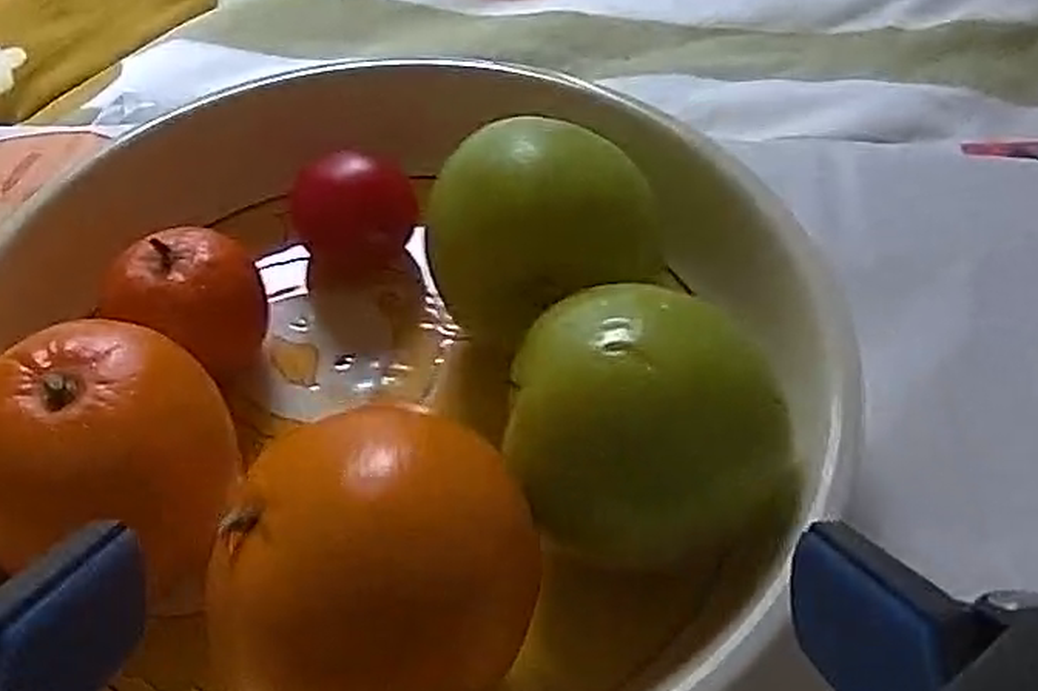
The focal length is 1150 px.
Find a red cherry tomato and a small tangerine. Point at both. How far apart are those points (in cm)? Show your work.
Red cherry tomato: at (352, 208), depth: about 27.8 cm
Small tangerine: at (185, 292), depth: about 25.0 cm
Difference across the image: about 4.0 cm
Depth difference = 27.8 - 25.0 = 2.8 cm
Total distance = sqrt(difference across the image^2 + depth difference^2) = sqrt(4.0^2 + 2.8^2) = 4.9 cm
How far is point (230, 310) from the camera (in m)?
0.253
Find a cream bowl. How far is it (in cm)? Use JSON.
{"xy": [815, 304], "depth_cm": 23.3}
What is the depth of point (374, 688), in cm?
16.8
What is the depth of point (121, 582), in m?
0.121
